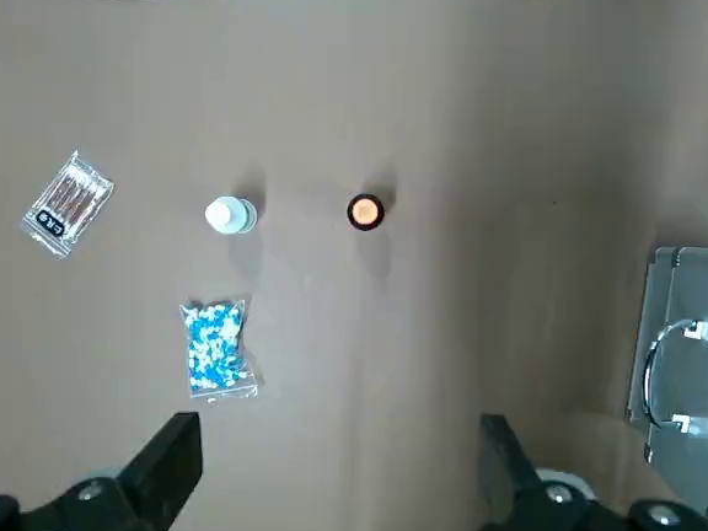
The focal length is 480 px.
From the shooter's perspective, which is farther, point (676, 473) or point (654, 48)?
point (654, 48)

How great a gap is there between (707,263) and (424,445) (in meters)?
0.41

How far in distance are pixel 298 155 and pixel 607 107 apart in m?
0.42

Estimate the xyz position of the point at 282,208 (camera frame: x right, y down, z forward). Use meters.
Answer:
(-0.097, -0.077, 0.649)

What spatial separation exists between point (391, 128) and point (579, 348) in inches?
15.64

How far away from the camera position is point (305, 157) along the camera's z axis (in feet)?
2.11

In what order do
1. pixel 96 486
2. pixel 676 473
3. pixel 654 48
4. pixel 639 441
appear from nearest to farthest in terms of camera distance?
pixel 96 486, pixel 676 473, pixel 654 48, pixel 639 441

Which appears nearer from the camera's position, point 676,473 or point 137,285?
point 676,473

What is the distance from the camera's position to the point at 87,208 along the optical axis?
659 mm

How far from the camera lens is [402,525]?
2.225ft

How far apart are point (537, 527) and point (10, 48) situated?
81.7 centimetres

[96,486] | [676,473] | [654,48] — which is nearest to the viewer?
[96,486]

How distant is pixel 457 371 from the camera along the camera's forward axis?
658mm

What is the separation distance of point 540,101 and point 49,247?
27.37 inches

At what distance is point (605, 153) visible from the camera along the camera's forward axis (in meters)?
0.63

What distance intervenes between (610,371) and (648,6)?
49.1 cm

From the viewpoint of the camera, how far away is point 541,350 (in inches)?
25.63

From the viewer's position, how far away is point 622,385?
0.65 m

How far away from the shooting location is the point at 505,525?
8.0 centimetres

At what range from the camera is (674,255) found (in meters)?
0.56

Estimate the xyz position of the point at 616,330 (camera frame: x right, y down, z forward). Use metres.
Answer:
(0.363, 0.089, 0.645)

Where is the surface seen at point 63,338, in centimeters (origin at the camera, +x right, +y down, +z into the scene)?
(-40.7, 10.2, 67.5)

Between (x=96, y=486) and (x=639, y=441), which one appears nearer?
(x=96, y=486)
